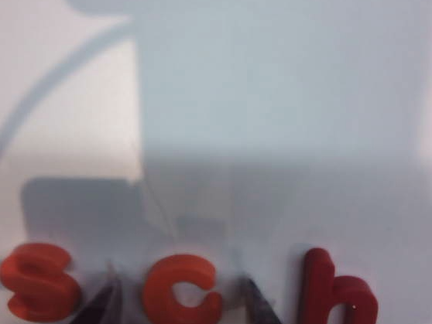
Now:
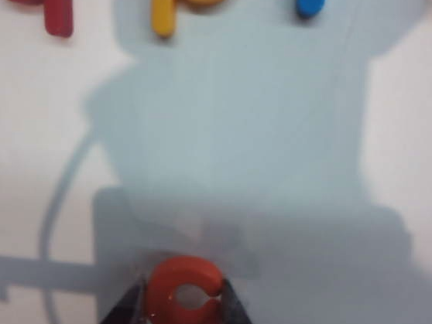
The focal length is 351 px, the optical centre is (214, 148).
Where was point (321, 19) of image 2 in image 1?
out of view
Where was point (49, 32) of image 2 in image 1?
out of view
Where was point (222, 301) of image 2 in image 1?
on the gripper
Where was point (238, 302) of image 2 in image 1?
on the gripper
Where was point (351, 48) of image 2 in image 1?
out of view
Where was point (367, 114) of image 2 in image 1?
out of view
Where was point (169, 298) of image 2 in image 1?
moved
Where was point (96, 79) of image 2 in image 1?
out of view
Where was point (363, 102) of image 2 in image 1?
out of view
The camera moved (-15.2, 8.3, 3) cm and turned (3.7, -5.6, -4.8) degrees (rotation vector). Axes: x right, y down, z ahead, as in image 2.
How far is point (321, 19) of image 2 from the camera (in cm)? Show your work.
Match in image 1: out of view, so can't triangulate
Depth ≈ 9.1 cm
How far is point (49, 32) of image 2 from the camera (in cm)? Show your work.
Match in image 1: out of view, so can't triangulate
Depth ≈ 10.0 cm
